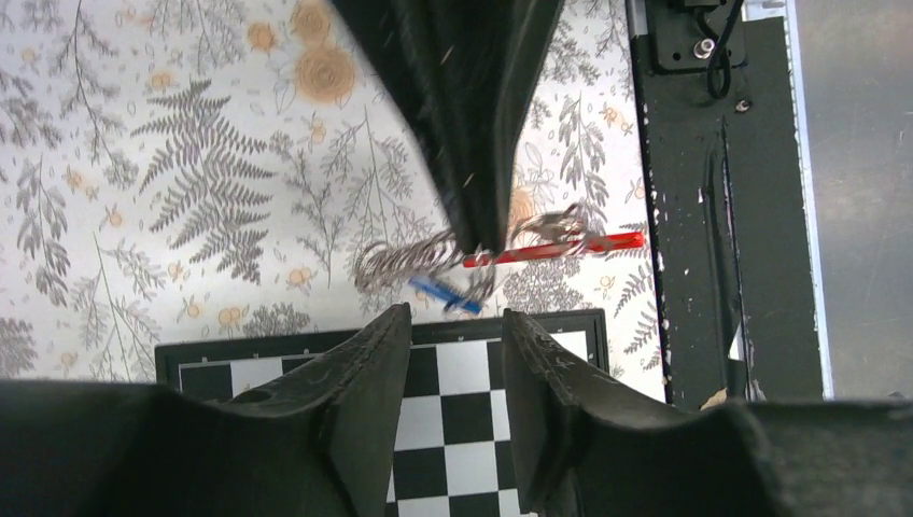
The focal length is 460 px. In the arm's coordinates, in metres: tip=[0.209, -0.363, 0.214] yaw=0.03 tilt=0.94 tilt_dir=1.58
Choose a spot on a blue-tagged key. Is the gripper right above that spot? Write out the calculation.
Blue-tagged key: at (426, 284)
Where the gripper would land: (446, 306)
Gap right in the picture ≈ -0.015 m
Gap up in the picture ≈ 0.016 m
Picture right, in the arm's axes = (cos(yaw), sin(yaw)) = (cos(0.03), sin(0.03)) = (1.000, 0.030)
Picture up, in the arm's axes = (-sin(yaw), cos(yaw)) = (-0.030, 1.000)
Move = gap right × picture right + gap up × picture up = -0.015 × (1.000, 0.030) + 0.016 × (-0.030, 1.000) = (-0.015, 0.016) m
Goal = tip + move = (0.209, -0.363) + (-0.015, 0.016) = (0.194, -0.347) m
Distance to move = √((-0.015)² + 0.016²) = 0.022 m
Lined up (within 0.02 m)? 0.022 ≥ 0.02, so no
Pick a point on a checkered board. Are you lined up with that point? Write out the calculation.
Checkered board: at (451, 476)
Where the gripper would land: (446, 306)
Gap right in the picture ≈ 0.004 m
Gap up in the picture ≈ -0.118 m
Picture right, in the arm's axes = (cos(yaw), sin(yaw)) = (cos(0.03), sin(0.03)) = (1.000, 0.030)
Picture up, in the arm's axes = (-sin(yaw), cos(yaw)) = (-0.030, 1.000)
Move = gap right × picture right + gap up × picture up = 0.004 × (1.000, 0.030) + (-0.118) × (-0.030, 1.000) = (0.008, -0.118) m
Goal = tip + move = (0.209, -0.363) + (0.008, -0.118) = (0.217, -0.481) m
Distance to move = √(0.008² + (-0.118)²) = 0.118 m
Lined up (within 0.02 m)? 0.118 ≥ 0.02, so no
